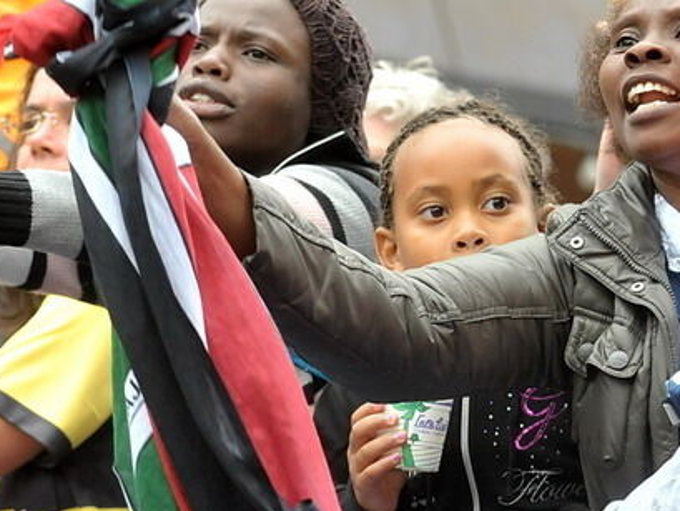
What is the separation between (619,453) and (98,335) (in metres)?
2.24

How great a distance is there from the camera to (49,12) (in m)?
6.30

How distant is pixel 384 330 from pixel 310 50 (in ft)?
7.31

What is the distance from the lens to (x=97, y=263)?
6.38 m

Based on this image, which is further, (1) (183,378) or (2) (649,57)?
(2) (649,57)

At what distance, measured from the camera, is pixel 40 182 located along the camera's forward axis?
687cm

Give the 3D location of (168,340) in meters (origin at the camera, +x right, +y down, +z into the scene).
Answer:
(-0.21, 0.10, 6.25)

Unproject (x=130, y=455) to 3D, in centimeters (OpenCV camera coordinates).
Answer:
(-26, 25, 638)

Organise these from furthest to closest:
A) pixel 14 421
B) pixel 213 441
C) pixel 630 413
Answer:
pixel 14 421, pixel 630 413, pixel 213 441

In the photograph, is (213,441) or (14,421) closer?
(213,441)

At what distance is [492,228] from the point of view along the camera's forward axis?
8788mm

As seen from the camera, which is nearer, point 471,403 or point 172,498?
point 172,498

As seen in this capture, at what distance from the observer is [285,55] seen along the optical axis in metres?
9.26

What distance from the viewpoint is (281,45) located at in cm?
926

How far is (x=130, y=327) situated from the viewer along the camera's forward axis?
20.7ft

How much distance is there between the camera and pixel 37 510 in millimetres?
9463

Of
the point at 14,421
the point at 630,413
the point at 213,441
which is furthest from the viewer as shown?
the point at 14,421

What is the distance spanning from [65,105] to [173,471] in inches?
161

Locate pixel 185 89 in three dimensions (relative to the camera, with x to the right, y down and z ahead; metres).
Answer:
(-0.28, -0.30, 9.14)

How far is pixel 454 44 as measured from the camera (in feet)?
85.6

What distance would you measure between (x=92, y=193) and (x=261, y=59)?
113 inches

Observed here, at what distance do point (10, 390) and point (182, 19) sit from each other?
9.85ft

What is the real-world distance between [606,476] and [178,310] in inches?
50.2
